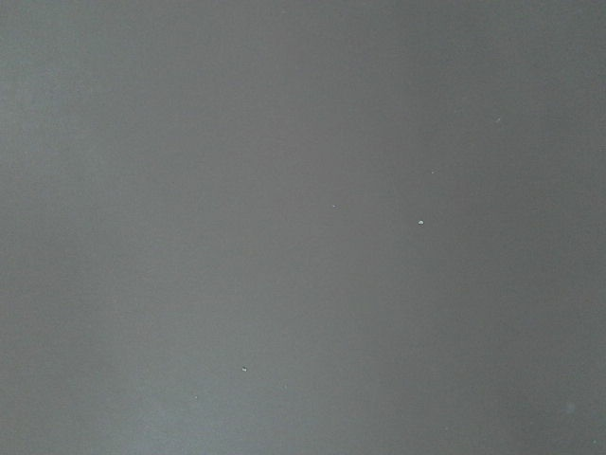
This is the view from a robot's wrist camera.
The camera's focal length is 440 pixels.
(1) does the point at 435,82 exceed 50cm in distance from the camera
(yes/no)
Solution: no
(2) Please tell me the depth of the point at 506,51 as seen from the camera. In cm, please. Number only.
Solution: 33
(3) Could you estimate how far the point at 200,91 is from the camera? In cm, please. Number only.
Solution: 34
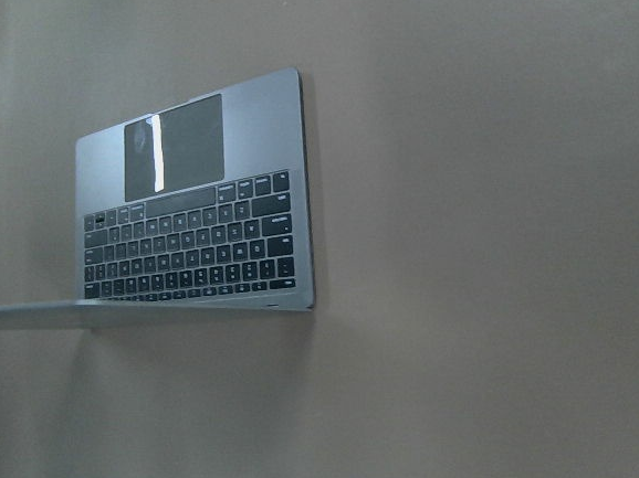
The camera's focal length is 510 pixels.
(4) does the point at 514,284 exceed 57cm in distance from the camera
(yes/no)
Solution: no
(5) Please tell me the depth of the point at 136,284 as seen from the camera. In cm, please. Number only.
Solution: 52
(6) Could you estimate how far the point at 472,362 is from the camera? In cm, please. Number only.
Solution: 36
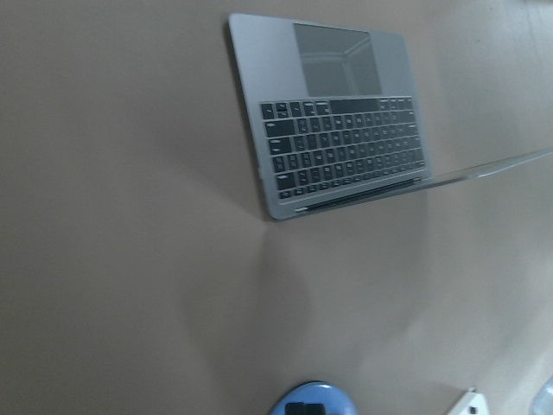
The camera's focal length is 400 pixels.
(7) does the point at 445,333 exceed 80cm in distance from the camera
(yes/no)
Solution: no
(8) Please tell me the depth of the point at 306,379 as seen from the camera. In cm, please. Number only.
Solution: 41
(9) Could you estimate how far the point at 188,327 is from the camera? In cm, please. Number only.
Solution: 34
